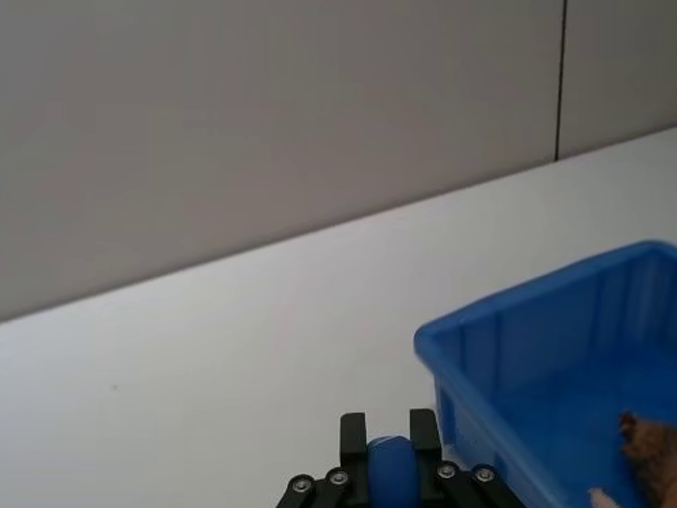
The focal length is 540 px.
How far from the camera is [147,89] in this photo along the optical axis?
1.421ft

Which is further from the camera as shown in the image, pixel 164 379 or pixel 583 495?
pixel 164 379

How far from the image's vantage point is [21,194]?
0.43m

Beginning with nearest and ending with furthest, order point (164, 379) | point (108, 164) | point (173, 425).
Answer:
1. point (173, 425)
2. point (164, 379)
3. point (108, 164)

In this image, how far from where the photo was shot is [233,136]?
47.6 cm

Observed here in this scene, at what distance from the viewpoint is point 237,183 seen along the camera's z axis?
0.50 m

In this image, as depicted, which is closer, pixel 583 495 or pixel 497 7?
pixel 583 495

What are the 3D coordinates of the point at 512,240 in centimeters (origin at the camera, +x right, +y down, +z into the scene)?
(15.7, -1.2, 47.8)

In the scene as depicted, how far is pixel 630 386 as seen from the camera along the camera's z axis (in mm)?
315

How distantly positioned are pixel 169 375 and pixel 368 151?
0.28 metres

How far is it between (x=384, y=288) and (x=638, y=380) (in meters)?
0.19

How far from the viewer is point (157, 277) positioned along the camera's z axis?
0.50m

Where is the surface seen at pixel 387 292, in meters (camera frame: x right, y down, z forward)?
(0.040, 0.031, 0.435)

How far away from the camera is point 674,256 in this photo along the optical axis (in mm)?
308

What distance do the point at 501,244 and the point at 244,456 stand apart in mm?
285

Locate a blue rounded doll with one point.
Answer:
[387,478]

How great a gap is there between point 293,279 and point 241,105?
15.8 centimetres

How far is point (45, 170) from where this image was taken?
431mm
